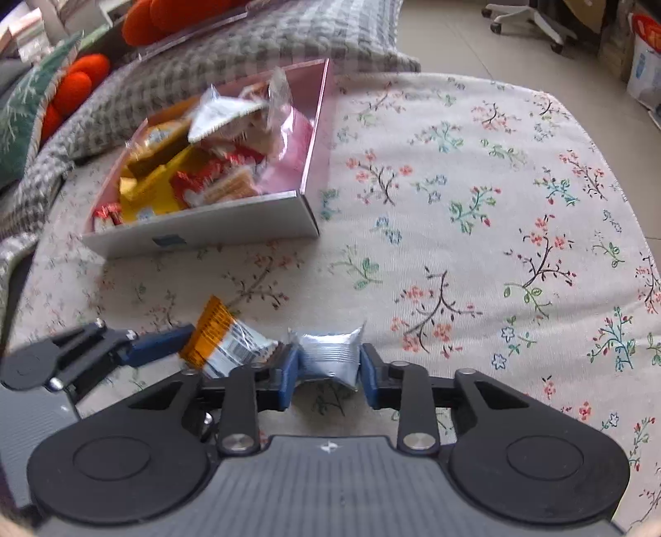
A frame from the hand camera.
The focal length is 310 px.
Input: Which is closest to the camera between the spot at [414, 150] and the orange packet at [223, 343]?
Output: orange packet at [223, 343]
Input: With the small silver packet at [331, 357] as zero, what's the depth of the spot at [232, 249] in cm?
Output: 9.7
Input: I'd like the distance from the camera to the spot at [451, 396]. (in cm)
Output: 8.5
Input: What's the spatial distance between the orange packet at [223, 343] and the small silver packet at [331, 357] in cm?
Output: 8.4
